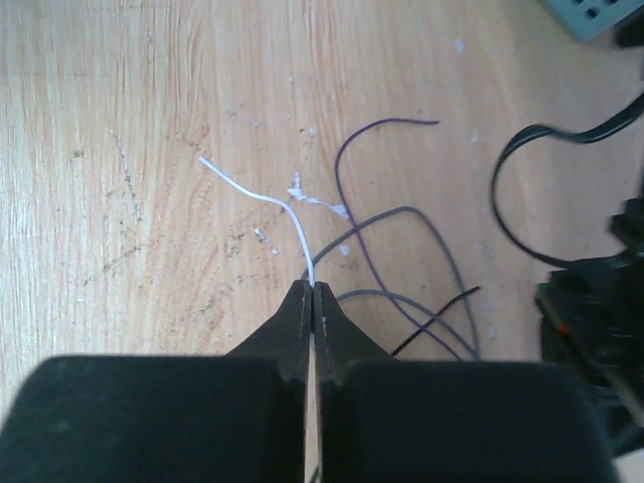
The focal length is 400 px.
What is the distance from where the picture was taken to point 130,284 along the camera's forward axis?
0.678ft

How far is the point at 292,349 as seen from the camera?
82mm

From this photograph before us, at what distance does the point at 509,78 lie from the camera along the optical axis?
0.942 feet

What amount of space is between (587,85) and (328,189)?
0.231 meters

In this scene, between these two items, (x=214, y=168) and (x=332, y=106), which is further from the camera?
(x=332, y=106)

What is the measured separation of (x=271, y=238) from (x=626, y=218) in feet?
0.544

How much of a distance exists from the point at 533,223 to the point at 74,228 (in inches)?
11.21

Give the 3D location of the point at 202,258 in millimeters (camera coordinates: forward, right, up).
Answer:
(218, -67, -8)

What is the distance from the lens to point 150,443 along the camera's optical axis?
2.9cm

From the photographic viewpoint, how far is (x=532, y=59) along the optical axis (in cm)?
29.5

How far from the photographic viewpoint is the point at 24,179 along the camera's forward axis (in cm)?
20.2

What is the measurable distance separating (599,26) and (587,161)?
9.8 cm

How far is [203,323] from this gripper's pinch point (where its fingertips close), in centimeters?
9.1

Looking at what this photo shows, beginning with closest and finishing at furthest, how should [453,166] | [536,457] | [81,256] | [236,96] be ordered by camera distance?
[536,457]
[81,256]
[236,96]
[453,166]

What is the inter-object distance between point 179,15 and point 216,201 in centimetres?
11.7

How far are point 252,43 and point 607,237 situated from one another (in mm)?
284

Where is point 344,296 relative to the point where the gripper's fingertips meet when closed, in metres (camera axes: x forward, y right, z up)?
(0.083, 0.018, -0.013)

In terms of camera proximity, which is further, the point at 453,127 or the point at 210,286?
the point at 453,127

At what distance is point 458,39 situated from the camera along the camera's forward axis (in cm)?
28.1

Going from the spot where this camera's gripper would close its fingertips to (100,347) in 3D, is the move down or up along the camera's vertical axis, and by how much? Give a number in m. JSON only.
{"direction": "down", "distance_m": 0.035}

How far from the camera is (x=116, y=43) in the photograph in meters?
0.223

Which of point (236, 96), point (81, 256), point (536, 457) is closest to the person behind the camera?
point (536, 457)

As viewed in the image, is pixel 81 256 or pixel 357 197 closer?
pixel 81 256

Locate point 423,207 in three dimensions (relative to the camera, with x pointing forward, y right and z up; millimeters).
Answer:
(254, 64, 23)

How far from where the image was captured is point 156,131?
0.726ft

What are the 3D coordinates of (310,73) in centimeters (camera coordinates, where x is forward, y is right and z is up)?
(24.9, -0.9, 10.7)

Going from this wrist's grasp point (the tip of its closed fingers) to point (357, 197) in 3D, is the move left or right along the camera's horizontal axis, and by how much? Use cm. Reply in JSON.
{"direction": "right", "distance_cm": 2.6}
